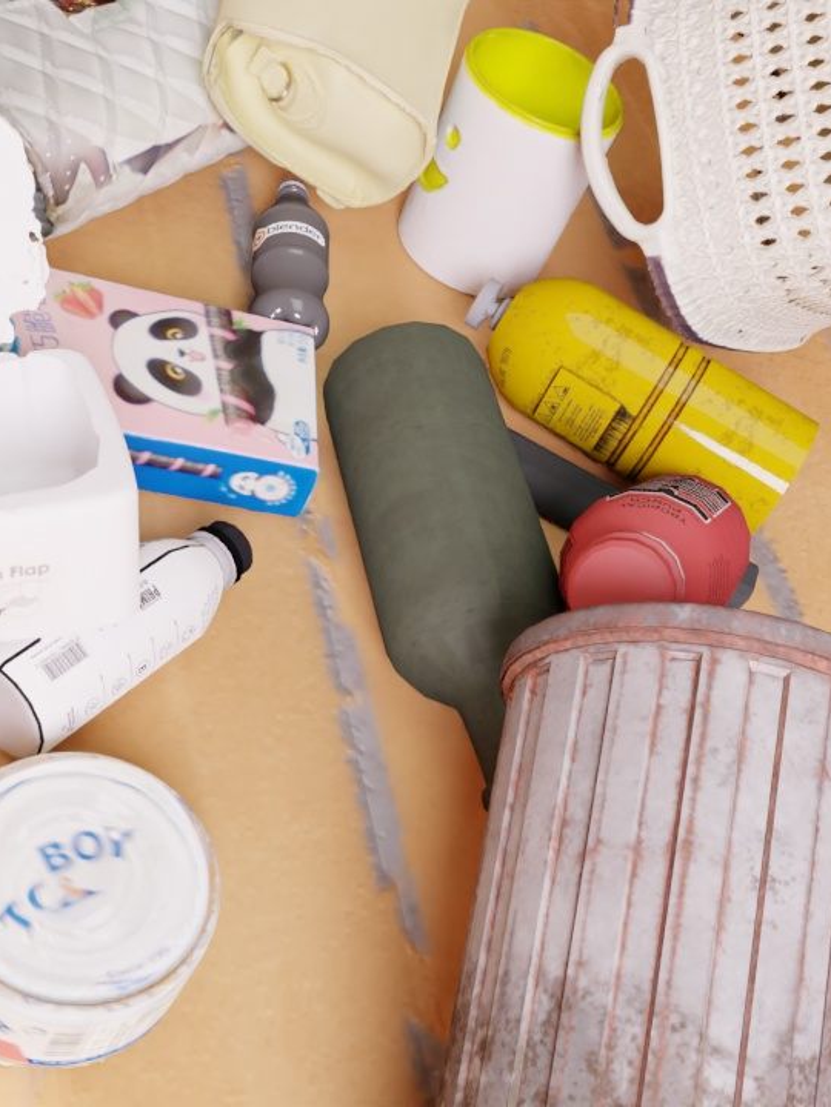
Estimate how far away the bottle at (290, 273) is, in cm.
65.4
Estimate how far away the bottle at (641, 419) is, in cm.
65.8
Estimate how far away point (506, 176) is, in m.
0.667
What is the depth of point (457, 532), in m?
0.514
